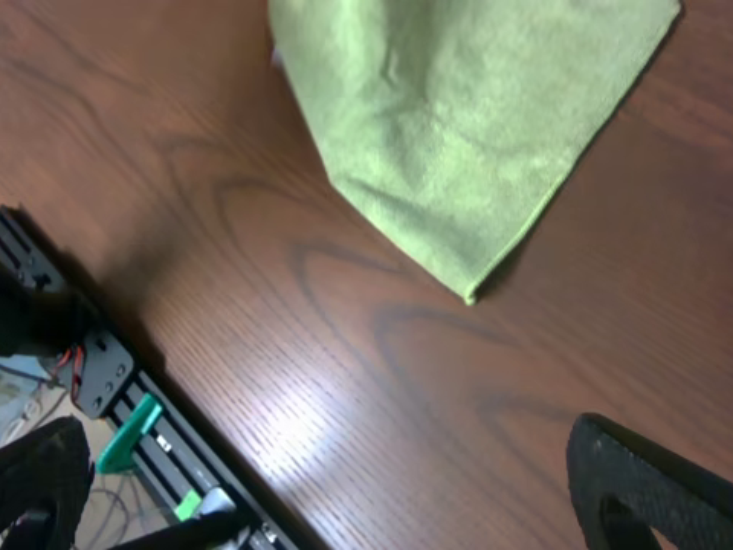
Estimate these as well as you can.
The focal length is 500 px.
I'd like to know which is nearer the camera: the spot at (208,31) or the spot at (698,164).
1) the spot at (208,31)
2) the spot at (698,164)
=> 2)
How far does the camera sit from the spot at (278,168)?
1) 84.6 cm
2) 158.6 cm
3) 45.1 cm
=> 3)
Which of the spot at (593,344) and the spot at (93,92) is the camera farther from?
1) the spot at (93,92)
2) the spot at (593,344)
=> 1)
